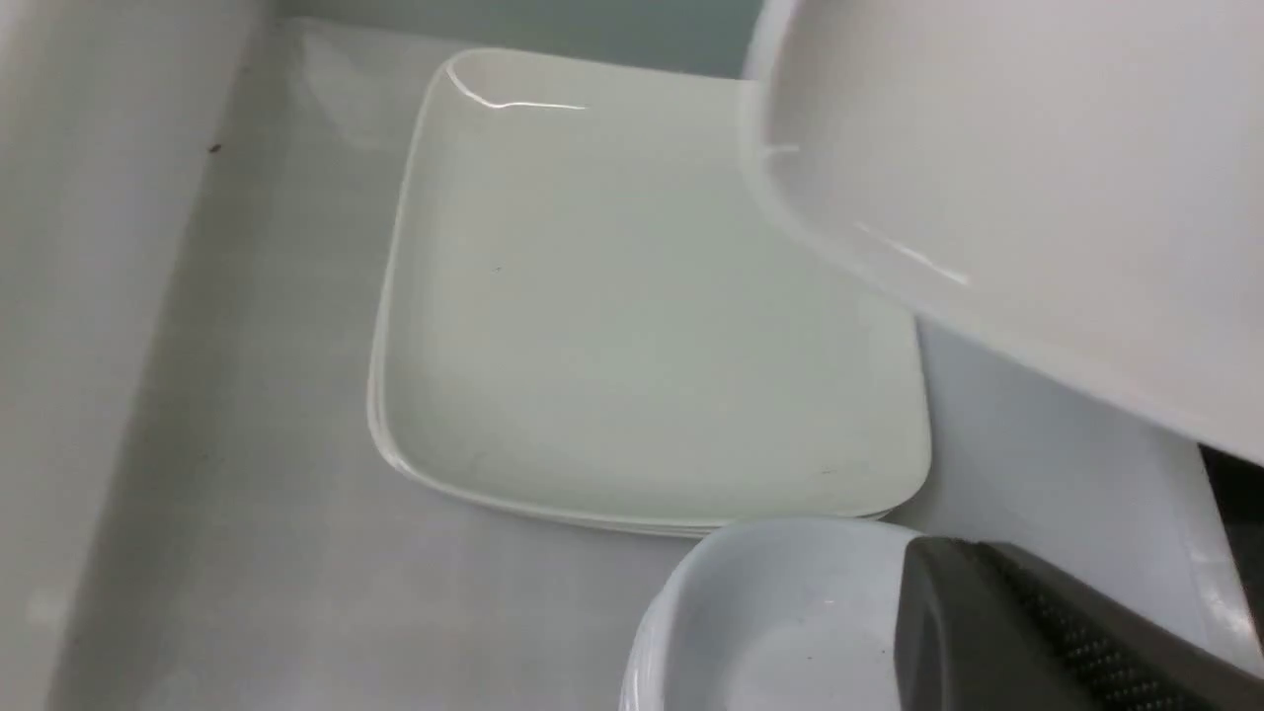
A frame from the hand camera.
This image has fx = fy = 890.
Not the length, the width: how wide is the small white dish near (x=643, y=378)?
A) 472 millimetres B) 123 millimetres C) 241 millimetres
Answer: C
